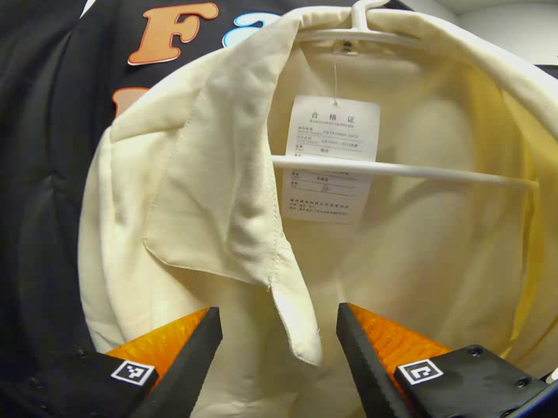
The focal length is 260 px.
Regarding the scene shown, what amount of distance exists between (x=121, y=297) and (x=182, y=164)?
4.09 inches

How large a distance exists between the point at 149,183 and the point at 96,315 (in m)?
0.140

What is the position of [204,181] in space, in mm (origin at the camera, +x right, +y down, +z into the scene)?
(-42, -17, 136)

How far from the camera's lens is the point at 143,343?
87mm

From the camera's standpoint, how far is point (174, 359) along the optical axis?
0.080 m

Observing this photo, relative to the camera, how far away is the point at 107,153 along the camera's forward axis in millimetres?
137

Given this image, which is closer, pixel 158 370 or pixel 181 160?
pixel 158 370

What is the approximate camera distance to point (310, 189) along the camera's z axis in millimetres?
140

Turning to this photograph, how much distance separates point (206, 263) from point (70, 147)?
81.4 centimetres

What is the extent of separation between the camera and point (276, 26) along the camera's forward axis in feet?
0.349

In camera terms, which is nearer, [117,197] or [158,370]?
[158,370]

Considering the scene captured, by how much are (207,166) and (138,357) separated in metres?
0.117

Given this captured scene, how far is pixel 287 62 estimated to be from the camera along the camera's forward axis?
126 millimetres

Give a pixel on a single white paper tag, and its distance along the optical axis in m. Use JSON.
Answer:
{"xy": [333, 130], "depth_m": 0.131}

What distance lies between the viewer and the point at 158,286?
0.145 metres

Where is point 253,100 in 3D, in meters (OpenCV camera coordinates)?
(-0.013, -0.063, 0.116)

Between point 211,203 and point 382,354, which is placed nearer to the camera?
point 382,354

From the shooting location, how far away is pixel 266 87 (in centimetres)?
11.3
